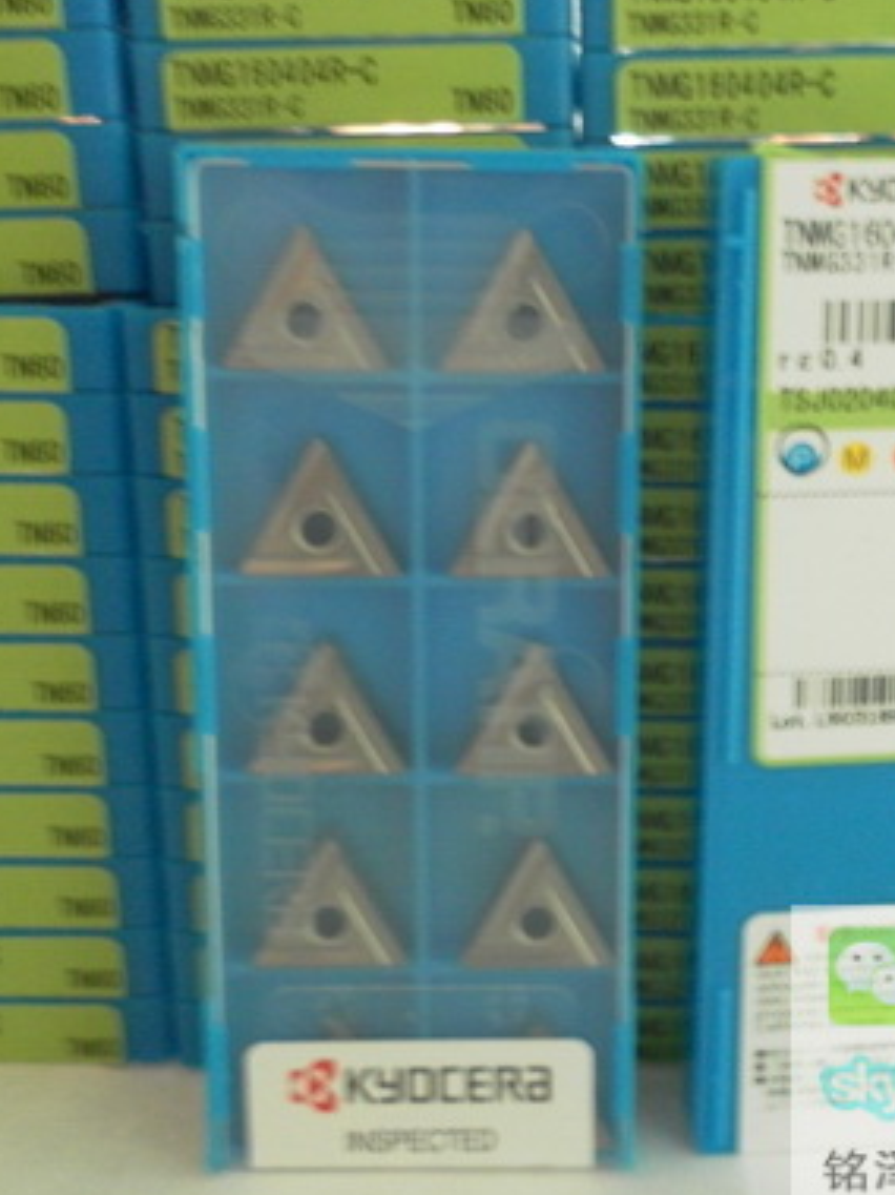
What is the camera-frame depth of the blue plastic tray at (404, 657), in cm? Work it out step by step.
Edges: (411, 150), (404, 1165)
Physical size across the line of sight ≈ 10.3 cm
Apparent size = √((411 − 404)² + (1165 − 150)²) = 1015 px
Focal length ≈ 1530 px
Distance = focal length × physical size / apparent size = 1530 × 10.3 / 1015 = 15.5 cm
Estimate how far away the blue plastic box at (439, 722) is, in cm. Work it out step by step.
Edges: (407, 153), (407, 1165)
Physical size across the line of sight ≈ 10.3 cm
Apparent size = 1165 − 153 = 1012 px
Distance = focal length × physical size / apparent size = 1530 × 10.3 / 1012 = 15.6 cm
